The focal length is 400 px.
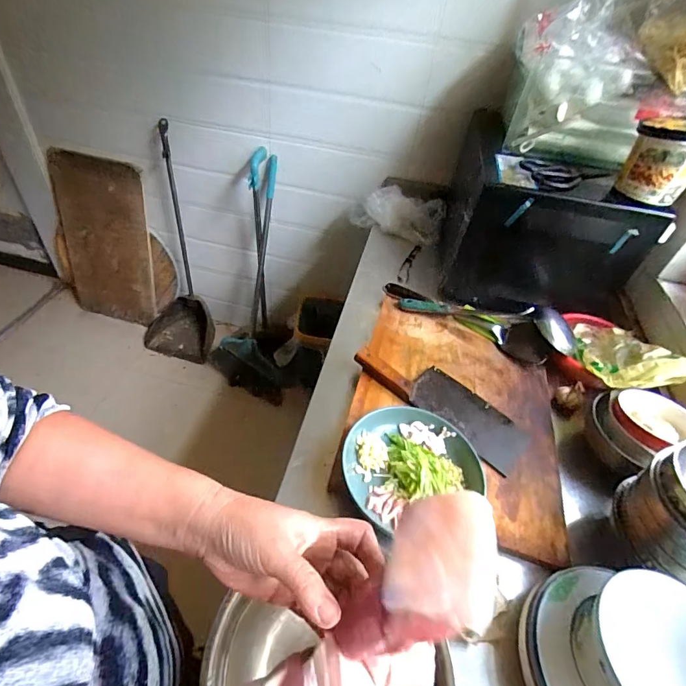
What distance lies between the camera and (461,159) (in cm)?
100.9

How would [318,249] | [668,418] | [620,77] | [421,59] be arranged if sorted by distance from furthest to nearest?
[318,249]
[421,59]
[620,77]
[668,418]

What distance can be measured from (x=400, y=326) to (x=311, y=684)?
614 millimetres

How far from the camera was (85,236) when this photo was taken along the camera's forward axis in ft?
5.064

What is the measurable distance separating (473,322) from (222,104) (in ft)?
2.877

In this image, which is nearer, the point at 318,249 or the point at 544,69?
the point at 544,69

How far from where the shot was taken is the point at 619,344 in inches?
28.95

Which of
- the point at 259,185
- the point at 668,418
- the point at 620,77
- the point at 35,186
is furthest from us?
the point at 35,186

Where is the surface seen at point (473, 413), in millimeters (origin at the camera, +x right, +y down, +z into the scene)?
(208, 113, 673)

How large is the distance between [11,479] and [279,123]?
1044 mm

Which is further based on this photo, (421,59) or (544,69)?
(421,59)

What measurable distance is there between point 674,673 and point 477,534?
1.132 feet

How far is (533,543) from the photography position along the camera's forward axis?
0.550 metres

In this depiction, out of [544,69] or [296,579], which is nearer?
[296,579]

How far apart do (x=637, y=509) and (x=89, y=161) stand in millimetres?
1720

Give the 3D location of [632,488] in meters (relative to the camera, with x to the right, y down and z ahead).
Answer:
(0.357, 0.179, 0.534)

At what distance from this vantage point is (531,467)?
0.627 meters

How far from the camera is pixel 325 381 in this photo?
699 mm

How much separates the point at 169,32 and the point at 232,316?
99.1 cm

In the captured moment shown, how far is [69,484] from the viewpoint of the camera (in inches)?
12.01

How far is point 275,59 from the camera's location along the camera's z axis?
2.976 feet

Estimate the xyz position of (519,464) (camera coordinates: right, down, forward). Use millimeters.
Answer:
(259, 178, 625)

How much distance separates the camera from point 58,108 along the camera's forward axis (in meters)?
1.251
